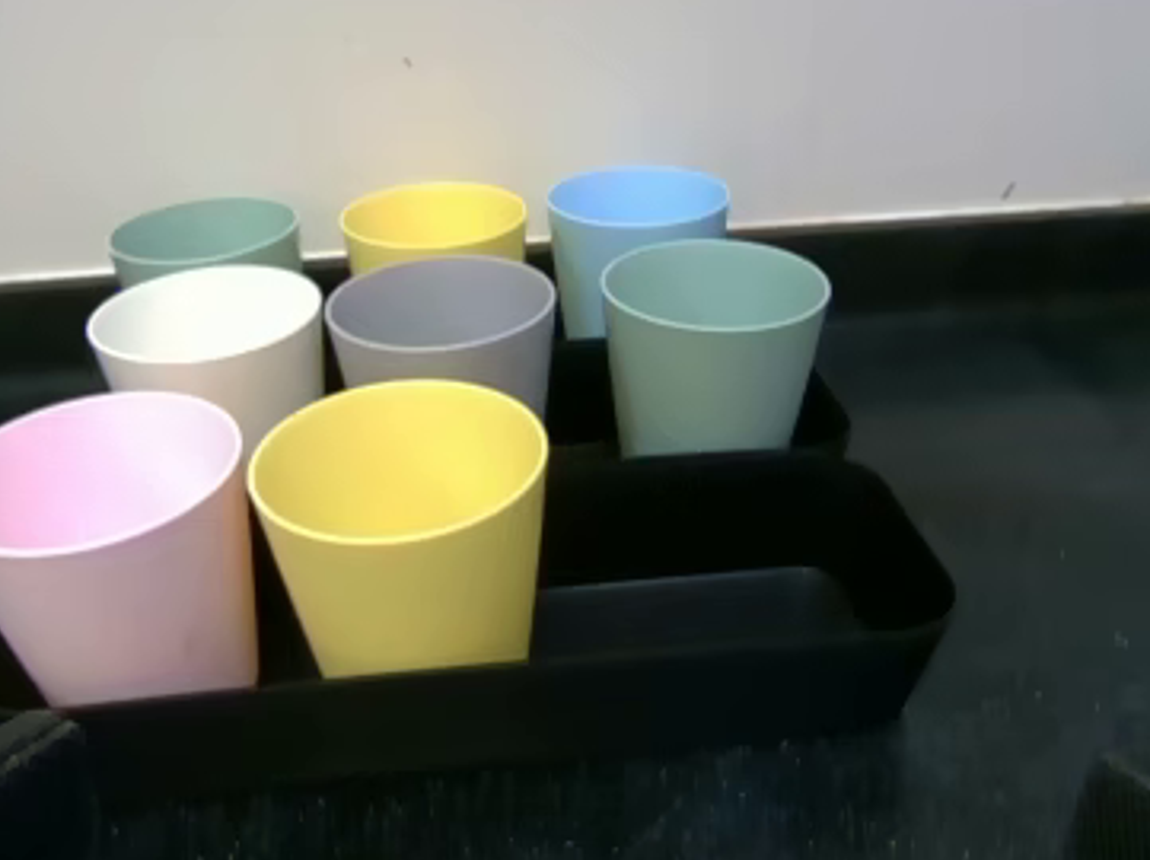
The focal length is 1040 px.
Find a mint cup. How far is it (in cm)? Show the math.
Location: (715, 301)
Endpoints: (609, 350), (816, 339)
Span in pixels = sqrt((816 - 609)^2 + (350 - 339)^2) = 207 px
True span: about 6.7 cm
Distance from the camera = focal length * true span / span in pixels = 1040 * 6.7 / 207 = 33.7 cm
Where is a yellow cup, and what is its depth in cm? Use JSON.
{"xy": [396, 473], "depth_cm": 29.3}
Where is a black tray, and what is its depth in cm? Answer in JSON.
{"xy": [743, 606], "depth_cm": 33.4}
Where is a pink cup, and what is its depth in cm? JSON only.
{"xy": [84, 508], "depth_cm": 28.7}
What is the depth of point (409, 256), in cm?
38.7
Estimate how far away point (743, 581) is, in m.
0.343
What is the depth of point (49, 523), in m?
0.279
